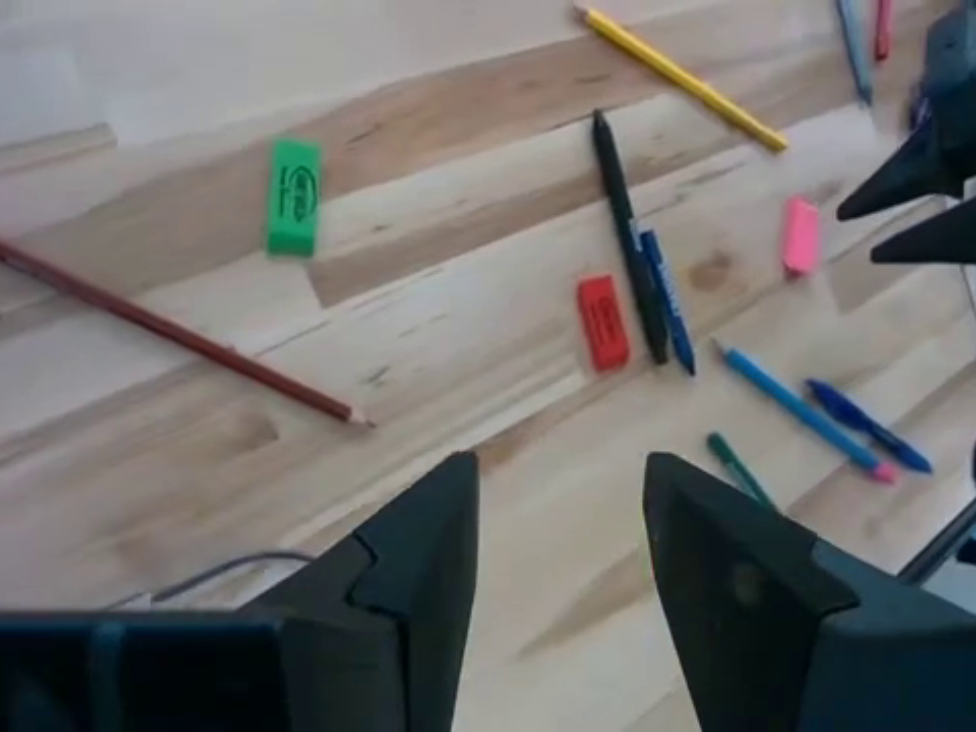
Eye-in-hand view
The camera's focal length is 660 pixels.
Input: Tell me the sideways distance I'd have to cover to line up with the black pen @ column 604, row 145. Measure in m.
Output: Maybe 0.039 m to the right.
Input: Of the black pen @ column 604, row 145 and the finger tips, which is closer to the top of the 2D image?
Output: The black pen @ column 604, row 145 is closer to the top edge than the finger tips.
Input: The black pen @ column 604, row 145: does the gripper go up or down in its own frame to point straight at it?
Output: For pointing at the black pen @ column 604, row 145, the required vertical shift in the tool frame is up.
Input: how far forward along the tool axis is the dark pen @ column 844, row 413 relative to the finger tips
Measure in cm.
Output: The dark pen @ column 844, row 413 is 30.3 cm ahead.
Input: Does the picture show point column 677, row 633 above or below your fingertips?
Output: Point column 677, row 633 appears below the fingertips in the picture.
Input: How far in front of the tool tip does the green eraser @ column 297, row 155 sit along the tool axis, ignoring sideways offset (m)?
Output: 0.205 m more.
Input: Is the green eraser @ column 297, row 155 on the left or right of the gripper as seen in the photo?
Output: I'm going with left.
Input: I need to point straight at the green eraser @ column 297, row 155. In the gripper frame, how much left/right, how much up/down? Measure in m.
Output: The in-plane displacement from the gripper axis to the green eraser @ column 297, row 155 amounts to 0.105 m to the left and 0.046 m up.
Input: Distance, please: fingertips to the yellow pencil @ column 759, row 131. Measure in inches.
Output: The gap is 14.9 in.
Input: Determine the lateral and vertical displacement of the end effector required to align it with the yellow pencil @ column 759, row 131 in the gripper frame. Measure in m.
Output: You'd move 0.144 m to the right and 0.057 m up.
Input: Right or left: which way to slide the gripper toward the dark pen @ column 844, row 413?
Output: It's right for the dark pen @ column 844, row 413.
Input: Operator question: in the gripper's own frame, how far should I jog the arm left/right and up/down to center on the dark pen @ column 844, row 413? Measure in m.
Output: In the tool frame, pointing the fingers straight at the dark pen @ column 844, row 413 calls for a shift of 0.209 m to the right and 0.119 m down.
